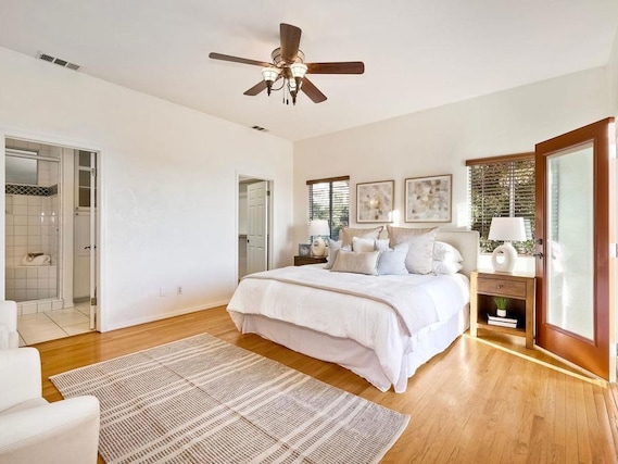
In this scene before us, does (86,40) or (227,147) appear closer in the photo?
(86,40)

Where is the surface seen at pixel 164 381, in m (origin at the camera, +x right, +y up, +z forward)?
(-1.09, -1.12, 2.31)

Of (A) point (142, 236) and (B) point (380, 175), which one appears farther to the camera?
(B) point (380, 175)

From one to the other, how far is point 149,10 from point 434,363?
11.8ft

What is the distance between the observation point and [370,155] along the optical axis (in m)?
4.72

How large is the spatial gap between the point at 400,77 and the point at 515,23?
41.8 inches

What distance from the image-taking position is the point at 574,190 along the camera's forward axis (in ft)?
9.04

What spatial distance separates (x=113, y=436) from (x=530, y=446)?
2.26m

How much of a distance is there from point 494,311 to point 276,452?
2.98 metres

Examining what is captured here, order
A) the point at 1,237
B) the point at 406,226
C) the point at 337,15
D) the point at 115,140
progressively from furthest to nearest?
the point at 406,226 > the point at 115,140 > the point at 1,237 > the point at 337,15

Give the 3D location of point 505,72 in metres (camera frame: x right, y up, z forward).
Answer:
(1.97, 1.60, 3.15)

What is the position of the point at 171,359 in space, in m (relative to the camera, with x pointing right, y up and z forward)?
(-1.22, -1.12, 2.72)

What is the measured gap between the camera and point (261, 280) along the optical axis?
3.06 m

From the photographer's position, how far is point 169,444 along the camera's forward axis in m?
1.65

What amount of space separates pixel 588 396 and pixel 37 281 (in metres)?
6.27

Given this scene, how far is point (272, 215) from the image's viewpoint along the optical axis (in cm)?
545

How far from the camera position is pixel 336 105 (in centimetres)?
402

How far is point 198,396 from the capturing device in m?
2.12

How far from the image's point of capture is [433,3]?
219 cm

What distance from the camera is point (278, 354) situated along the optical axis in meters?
2.84

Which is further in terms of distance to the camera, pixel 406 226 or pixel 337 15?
pixel 406 226

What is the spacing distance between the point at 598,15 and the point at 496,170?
5.20ft

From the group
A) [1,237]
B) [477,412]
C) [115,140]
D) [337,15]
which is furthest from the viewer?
[115,140]
